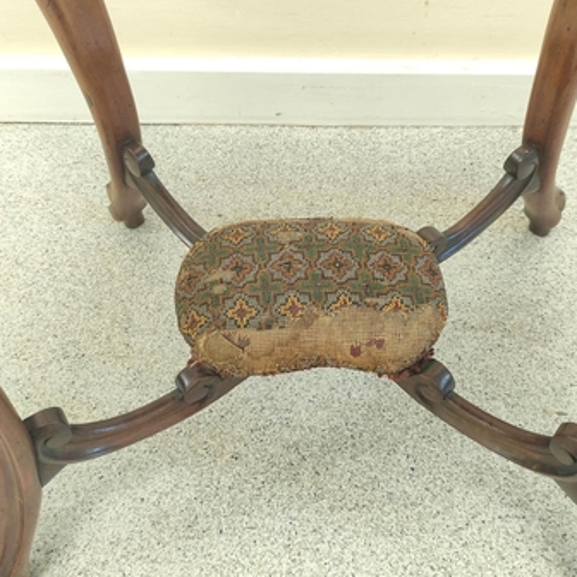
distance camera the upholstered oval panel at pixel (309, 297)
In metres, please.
Around 1.342 m
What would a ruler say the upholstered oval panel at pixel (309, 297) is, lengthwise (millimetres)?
Around 265 mm
